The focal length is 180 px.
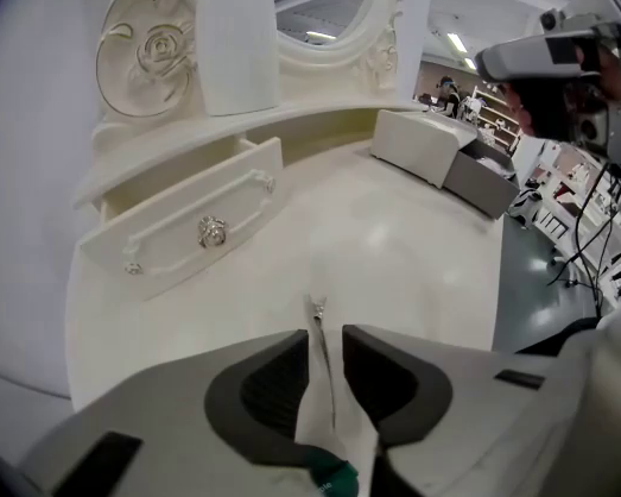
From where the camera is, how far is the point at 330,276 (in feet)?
0.481

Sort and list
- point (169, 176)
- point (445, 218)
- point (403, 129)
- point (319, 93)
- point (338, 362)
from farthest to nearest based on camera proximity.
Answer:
point (319, 93) > point (403, 129) > point (445, 218) > point (169, 176) > point (338, 362)

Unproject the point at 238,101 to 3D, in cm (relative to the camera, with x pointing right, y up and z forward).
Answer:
(-7.9, 15.3, 14.9)

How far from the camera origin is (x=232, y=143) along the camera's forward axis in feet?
0.505

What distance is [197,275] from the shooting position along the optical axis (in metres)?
0.145

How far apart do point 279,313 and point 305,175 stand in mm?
195

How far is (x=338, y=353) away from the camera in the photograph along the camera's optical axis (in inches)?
4.35

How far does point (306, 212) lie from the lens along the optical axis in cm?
19.6

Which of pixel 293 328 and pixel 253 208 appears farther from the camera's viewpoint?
pixel 253 208

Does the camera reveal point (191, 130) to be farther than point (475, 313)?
Yes

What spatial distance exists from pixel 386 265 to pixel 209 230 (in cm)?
14.5

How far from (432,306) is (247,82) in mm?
278

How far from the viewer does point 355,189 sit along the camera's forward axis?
22.5 cm

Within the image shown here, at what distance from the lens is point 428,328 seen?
11.6 centimetres

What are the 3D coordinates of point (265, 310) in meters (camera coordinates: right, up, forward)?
(-0.034, -0.047, 0.129)

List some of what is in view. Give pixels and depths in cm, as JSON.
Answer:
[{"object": "slim white tube", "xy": [318, 312], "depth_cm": 12.9}, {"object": "shallow drawer", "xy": [197, 226], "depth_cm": 11.8}]

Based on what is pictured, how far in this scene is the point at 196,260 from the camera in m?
0.135

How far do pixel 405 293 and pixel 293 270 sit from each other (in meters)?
0.095
